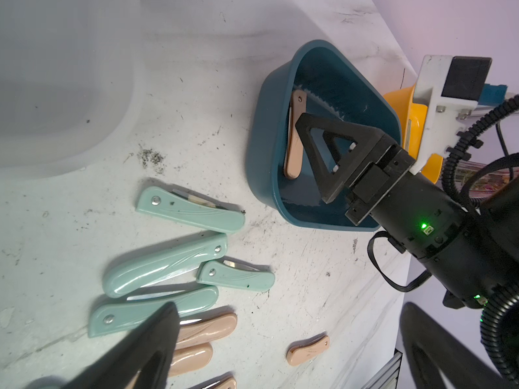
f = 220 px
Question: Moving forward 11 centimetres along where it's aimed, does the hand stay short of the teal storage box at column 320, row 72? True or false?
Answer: True

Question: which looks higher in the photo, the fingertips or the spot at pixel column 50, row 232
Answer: The spot at pixel column 50, row 232

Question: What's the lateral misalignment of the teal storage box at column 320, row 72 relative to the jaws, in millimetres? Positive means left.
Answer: -31

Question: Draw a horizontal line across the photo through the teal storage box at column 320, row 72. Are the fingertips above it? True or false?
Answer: False

